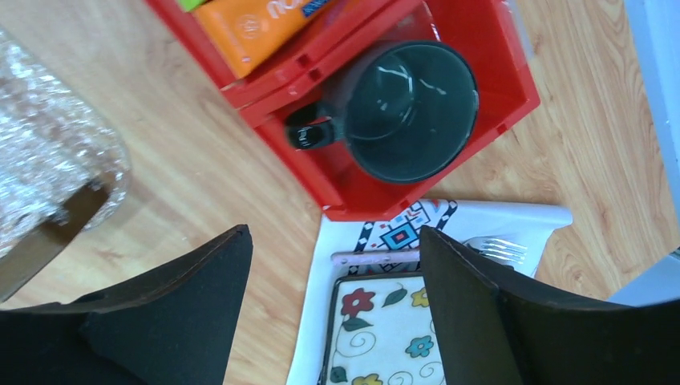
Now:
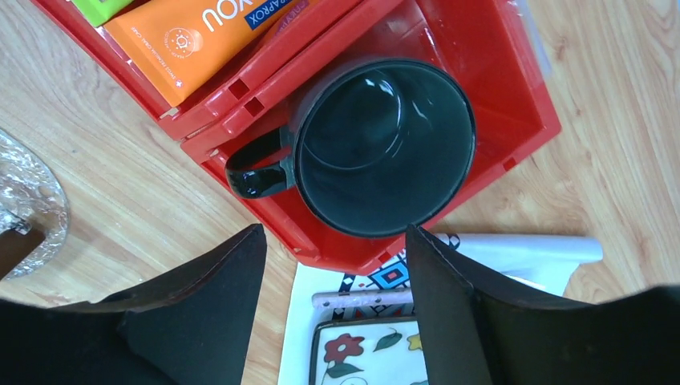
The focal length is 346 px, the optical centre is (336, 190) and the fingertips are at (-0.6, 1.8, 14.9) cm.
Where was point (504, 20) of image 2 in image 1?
[499, 15]
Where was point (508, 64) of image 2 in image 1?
[500, 50]
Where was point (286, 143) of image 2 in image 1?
[325, 111]
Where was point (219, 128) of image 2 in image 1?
[282, 93]
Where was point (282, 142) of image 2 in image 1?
[321, 111]
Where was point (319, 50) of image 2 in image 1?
[369, 31]
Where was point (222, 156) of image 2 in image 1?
[275, 120]
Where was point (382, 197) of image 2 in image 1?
[401, 156]
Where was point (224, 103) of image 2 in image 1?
[291, 71]
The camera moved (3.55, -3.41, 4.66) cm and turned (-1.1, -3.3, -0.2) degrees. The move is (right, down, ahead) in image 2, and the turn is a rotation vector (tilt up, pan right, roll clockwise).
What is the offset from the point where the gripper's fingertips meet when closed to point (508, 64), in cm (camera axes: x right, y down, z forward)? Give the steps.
Match in image 1: (500, 50)
Lens distortion: small
Corrected for the turn = (500, 50) rotated by (1.1, 3.3, 0.2) degrees = (527, 38)
Shift in y = 38 − 64 = -26 px
Pixels from centre = 38 − 190 = -152 px
Depth = (focal length × move down − pixels from centre × move ahead) / shift = (346 × (-3.41) − (-152) × 4.66) / (-26) = (-1179.86 − (-708.32)) / (-26) = -471.54 / (-26) = 18.1 cm
Right of the camera ≈ 9.1 cm
Down from the camera ≈ -6.7 cm
From the fingertips = (right, down, depth) − fingertips = (9.1, -6.7, 18.1) − (-0.6, 1.8, 14.9) = (9.7, -8.5, 3.2) cm
Is that point where the fingertips would close? no
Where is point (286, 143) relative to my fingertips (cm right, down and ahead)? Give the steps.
Match in image 1: (325, 111)
Lens distortion: small
Corrected for the turn = (325, 111) rotated by (1.1, 3.3, 0.2) degrees = (345, 104)
Shift in x = 345 − 286 = 59 px
Pixels from centre = 345 − 336 = 9 px
Depth = (focal length × move right − pixels from centre × move ahead) / shift = (346 × 3.55 − 9 × 4.66) / 59 = (1228.3 − 41.94) / 59 = 1186.36 / 59 = 20.1 cm
Right of the camera = (x − centre x) × depth / focal length = (286 − 336) × 20.1 / 346 = -2.9 cm
Down from the camera = (y − centre y) × depth / focal length = (143 − 190) × 20.1 / 346 = -2.7 cm
From the fingertips = (right, down, depth) − fingertips = (-2.9, -2.7, 20.1) − (-0.6, 1.8, 14.9) = (-2.3, -4.5, 5.2) cm
Is that point where the fingertips would close? no
